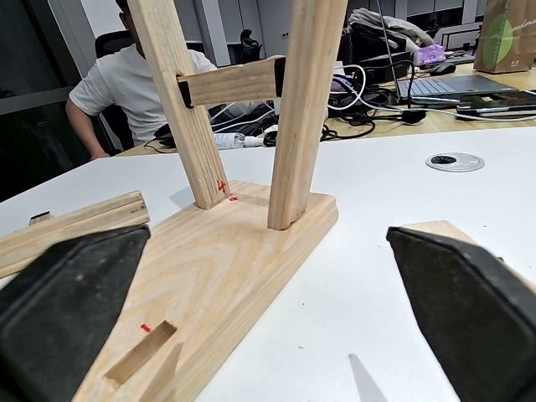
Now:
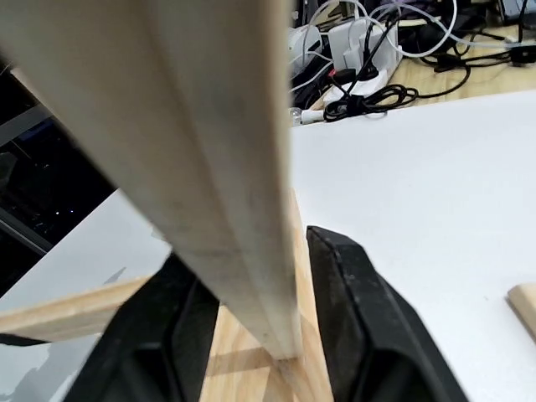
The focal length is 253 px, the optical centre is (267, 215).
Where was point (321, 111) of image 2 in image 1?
[261, 138]
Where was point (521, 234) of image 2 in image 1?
[405, 207]
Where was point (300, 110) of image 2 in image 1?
[243, 136]
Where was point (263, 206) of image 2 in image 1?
moved
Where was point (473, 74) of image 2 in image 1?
[377, 127]
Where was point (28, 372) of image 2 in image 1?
out of view
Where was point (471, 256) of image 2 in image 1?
[370, 221]
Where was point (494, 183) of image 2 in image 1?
[387, 181]
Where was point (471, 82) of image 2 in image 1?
[375, 131]
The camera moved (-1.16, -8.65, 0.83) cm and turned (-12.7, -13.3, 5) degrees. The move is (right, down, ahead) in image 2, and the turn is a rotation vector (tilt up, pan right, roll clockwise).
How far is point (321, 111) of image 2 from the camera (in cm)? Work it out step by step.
In image 1: (261, 138)
Lens distortion: small
With the camera's turn undone = (261, 138) rotated by (12.7, 13.3, -5) degrees = (313, 67)
Parallax in y = 67 - 111 = -44 px
Pixels from centre = 67 - 215 = -148 px
Depth = (focal length × move down - pixels from centre × move ahead) / parallax = (253 × (-8.65) - (-148) × 0.83) / (-44) = (-2188.45 - (-122.84)) / (-44) = -2065.61 / (-44) = 46.9 cm
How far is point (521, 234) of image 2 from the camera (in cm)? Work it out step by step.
In image 1: (405, 207)
Lens distortion: small
With the camera's turn undone = (405, 207) rotated by (12.7, 13.3, -5) degrees = (498, 124)
Parallax in y = 124 - 234 = -110 px
Pixels from centre = 124 - 215 = -91 px
Depth = (focal length × move down - pixels from centre × move ahead) / parallax = (253 × (-8.65) - (-91) × 0.83) / (-110) = (-2188.45 - (-75.53)) / (-110) = -2112.92 / (-110) = 19.2 cm
